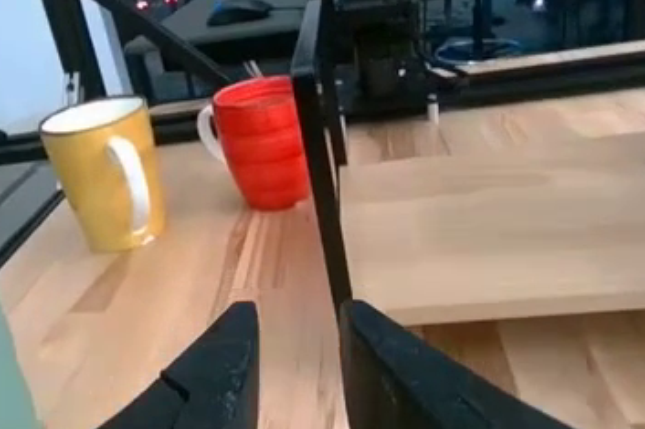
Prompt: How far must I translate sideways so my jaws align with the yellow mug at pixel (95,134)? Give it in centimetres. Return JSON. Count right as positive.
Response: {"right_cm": -12.9}

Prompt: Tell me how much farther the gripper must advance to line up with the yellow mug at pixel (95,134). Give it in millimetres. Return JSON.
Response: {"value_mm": 363}

